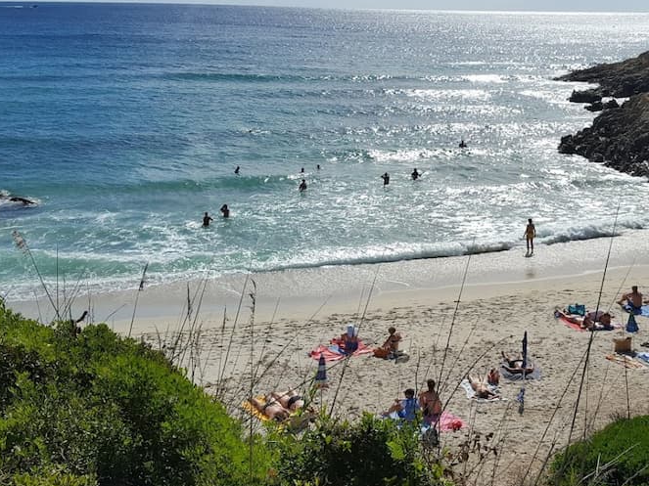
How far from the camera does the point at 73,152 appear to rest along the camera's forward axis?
35.6m

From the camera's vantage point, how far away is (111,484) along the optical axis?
512cm

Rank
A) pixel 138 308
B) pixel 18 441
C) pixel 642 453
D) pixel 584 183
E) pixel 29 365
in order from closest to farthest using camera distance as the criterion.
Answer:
pixel 18 441 < pixel 29 365 < pixel 642 453 < pixel 138 308 < pixel 584 183

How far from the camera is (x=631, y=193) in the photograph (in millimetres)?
28119

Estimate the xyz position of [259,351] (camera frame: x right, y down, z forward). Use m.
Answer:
(-1.30, 2.25, 15.14)

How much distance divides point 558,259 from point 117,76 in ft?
167

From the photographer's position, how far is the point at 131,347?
7226 mm

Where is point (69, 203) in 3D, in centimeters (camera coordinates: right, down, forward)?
(-928, -146, 2773)

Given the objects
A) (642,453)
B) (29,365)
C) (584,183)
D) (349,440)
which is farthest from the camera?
(584,183)

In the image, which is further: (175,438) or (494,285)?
(494,285)

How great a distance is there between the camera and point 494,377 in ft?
41.9

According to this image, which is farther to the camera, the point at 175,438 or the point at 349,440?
the point at 175,438

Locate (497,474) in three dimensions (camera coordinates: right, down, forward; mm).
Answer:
(2332, 3121, 9405)

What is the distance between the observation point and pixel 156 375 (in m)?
6.09

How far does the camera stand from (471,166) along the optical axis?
1341 inches

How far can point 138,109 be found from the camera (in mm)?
47490

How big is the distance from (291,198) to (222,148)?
981 cm

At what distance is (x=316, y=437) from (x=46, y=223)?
22914 millimetres

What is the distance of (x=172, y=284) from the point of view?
19.7m

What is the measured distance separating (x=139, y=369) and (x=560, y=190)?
25946 mm

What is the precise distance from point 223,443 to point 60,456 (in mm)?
1071

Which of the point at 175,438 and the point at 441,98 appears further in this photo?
the point at 441,98

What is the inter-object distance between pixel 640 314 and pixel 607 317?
59.5 inches
